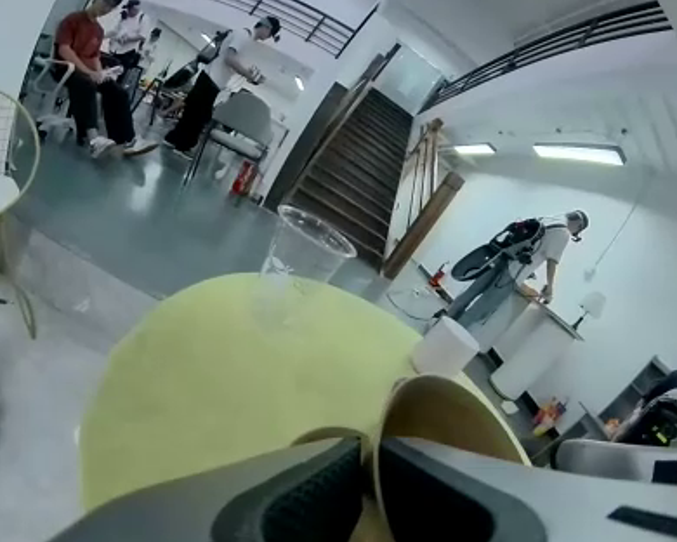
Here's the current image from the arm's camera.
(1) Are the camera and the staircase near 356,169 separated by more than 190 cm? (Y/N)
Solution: Y
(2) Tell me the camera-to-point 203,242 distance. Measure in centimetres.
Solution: 135 cm
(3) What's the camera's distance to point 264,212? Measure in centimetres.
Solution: 234 cm
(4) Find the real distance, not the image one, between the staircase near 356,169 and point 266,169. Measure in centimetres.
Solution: 151 cm
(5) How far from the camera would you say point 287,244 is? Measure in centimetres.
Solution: 26 cm
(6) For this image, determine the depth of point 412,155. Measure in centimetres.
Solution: 422 cm
